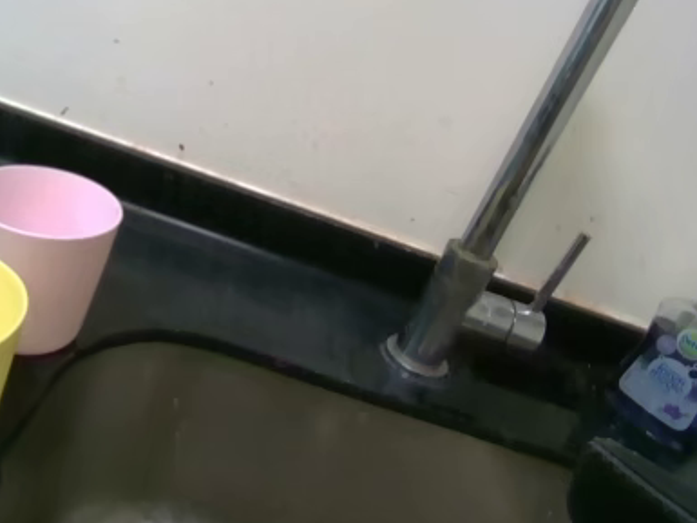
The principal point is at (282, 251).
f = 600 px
Question: If the gripper had to move its fingertip point to the tap, what x, y, z displacement in centimetres along the camera axes (x right, y up, z backward) would that be?
Answer: (11.9, -0.5, -31.2)

Question: How far is the pink cup from the fingertips along the camera's axes (x right, y up, z backward)? Express x, y, z in centimetres as the signed offset from the fingertips to it.
Answer: (-13.9, 5.5, -24.3)

